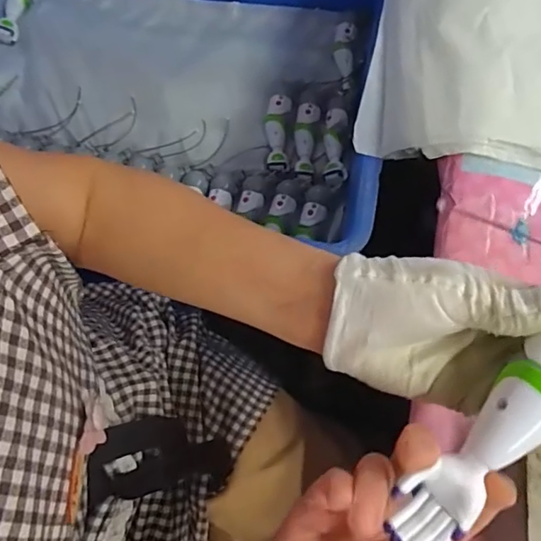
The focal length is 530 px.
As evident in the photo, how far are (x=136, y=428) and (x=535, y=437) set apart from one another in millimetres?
291

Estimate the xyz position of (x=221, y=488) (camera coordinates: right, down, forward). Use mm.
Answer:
(-41, 184, 471)

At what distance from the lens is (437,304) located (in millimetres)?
243

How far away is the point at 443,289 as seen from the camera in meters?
0.241

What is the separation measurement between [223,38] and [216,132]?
167 millimetres

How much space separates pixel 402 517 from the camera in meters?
0.233

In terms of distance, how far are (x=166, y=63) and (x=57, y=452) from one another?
0.630 meters

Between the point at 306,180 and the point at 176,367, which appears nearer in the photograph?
the point at 176,367

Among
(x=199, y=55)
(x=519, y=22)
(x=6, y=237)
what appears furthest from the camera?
(x=199, y=55)

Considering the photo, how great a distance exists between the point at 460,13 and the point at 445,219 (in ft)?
0.691

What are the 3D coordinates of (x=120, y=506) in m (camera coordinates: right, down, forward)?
(-0.112, 0.175, 0.418)

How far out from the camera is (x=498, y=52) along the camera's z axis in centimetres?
42.9

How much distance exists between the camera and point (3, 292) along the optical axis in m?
0.250

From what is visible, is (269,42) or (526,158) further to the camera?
(269,42)

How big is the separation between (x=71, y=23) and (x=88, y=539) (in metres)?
0.702

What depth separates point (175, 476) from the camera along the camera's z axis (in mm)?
423

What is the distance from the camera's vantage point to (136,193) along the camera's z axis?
1.123 ft

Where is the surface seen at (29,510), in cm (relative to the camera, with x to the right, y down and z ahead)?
(-10.7, 10.6, 24.8)

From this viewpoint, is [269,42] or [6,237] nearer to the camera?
[6,237]

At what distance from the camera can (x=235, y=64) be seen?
0.756 meters

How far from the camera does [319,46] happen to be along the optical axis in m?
0.753

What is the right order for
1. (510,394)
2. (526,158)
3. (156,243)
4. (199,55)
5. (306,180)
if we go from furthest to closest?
(199,55), (306,180), (526,158), (156,243), (510,394)

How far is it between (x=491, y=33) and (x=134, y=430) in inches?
17.40
